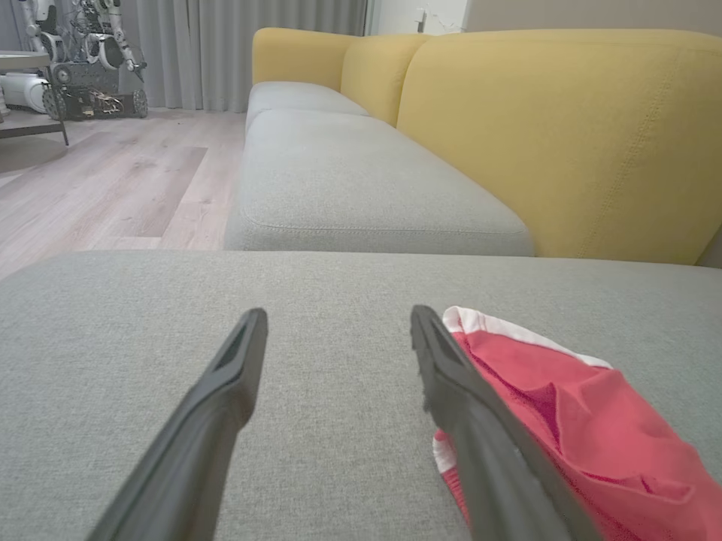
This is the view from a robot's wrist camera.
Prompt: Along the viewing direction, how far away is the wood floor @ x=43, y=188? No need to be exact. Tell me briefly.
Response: Looks like 1.4 meters.

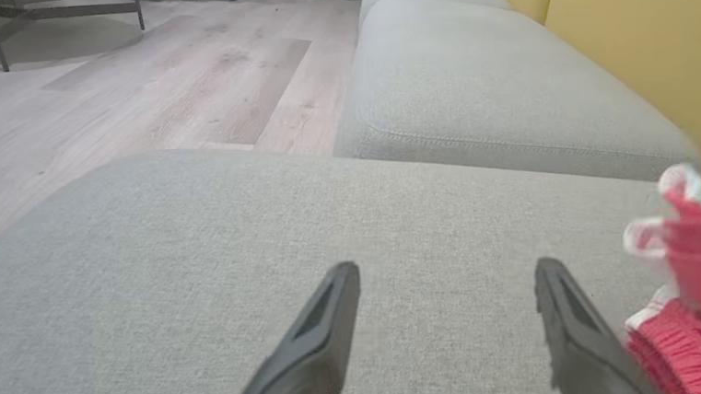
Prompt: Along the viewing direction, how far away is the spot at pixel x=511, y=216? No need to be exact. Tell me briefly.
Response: Looks like 0.3 meters.

